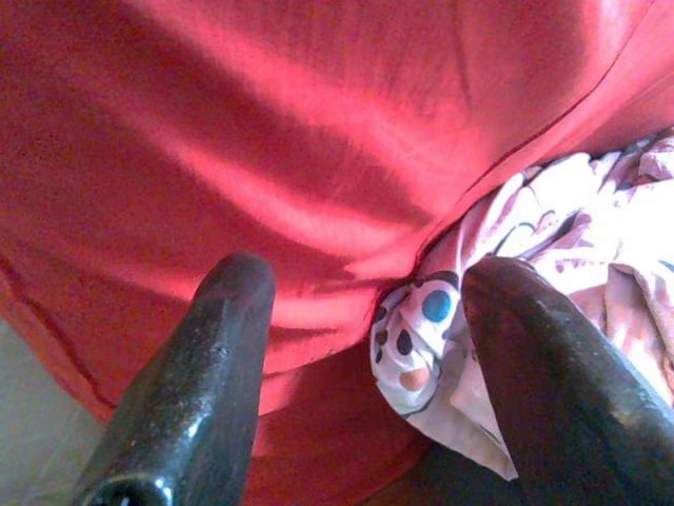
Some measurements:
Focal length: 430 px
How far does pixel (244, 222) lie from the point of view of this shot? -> About 6 inches.
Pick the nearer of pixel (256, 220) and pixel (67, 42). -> Pixel (67, 42).
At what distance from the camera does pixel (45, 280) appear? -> About 7 inches.
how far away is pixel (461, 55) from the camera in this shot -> About 5 inches.
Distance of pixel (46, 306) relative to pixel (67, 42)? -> About 5 inches.
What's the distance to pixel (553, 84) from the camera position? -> About 7 inches.
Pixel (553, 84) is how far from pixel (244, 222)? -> About 6 inches.
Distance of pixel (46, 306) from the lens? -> About 7 inches.
